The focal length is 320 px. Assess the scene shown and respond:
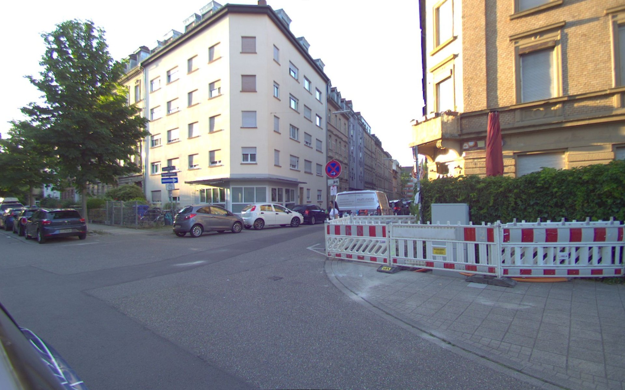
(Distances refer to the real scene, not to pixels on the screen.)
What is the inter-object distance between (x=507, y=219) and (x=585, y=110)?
7968 mm

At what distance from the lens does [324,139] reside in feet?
130

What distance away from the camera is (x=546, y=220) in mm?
6483

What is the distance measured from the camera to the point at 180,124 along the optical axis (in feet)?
99.2

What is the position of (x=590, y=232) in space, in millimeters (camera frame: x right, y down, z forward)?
(4963, 661, 5693)

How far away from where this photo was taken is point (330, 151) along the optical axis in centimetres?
4192

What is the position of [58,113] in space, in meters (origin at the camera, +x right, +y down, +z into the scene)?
(-11.83, -3.70, 15.39)

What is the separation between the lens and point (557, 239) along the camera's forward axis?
5.78 m

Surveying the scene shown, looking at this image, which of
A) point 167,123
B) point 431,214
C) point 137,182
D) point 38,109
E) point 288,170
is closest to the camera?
point 431,214

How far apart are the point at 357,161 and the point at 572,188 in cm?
5292

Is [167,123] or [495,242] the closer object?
[495,242]

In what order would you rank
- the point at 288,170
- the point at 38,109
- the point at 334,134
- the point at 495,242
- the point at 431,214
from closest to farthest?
the point at 495,242, the point at 431,214, the point at 38,109, the point at 288,170, the point at 334,134

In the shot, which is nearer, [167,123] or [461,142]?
[461,142]

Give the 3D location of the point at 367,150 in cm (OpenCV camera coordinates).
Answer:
(1235, -877, 6769)

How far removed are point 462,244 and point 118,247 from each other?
37.9 feet

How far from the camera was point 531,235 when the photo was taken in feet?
19.2

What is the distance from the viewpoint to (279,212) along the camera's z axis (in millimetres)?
19308

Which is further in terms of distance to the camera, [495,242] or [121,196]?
[121,196]

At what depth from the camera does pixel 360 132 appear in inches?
2400

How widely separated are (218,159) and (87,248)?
15.1 metres

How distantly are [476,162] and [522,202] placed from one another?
7473mm

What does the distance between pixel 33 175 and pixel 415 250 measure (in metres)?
29.1

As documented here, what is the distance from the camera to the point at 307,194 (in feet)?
112
